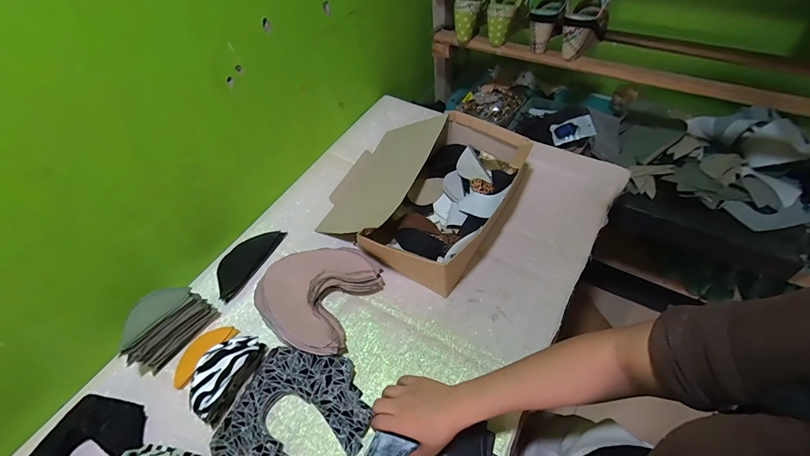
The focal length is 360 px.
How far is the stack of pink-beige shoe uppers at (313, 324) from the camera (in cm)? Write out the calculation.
Opposite edges: (255, 287), (383, 287)
Real span: about 22.1 cm
Span in the image = 383 - 255 = 128 px
Distance = focal length * real span / span in the image = 360 * 22.1 / 128 = 62.2 cm
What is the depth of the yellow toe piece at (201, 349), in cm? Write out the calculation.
Opposite edges: (173, 385), (232, 326)
Real span: about 13.7 cm
Span in the image = sqrt((232 - 173)^2 + (385 - 326)^2) = 83 px
Distance = focal length * real span / span in the image = 360 * 13.7 / 83 = 59.4 cm
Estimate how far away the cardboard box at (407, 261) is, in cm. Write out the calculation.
Opposite edges: (486, 121), (381, 262)
Real span: about 34.6 cm
Span in the image = sqrt((486 - 381)^2 + (262 - 121)^2) = 176 px
Distance = focal length * real span / span in the image = 360 * 34.6 / 176 = 70.8 cm
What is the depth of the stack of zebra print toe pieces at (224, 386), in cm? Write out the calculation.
Opposite edges: (258, 336), (200, 419)
Real span: about 15.1 cm
Span in the image = sqrt((258 - 200)^2 + (419 - 336)^2) = 101 px
Distance = focal length * real span / span in the image = 360 * 15.1 / 101 = 53.8 cm
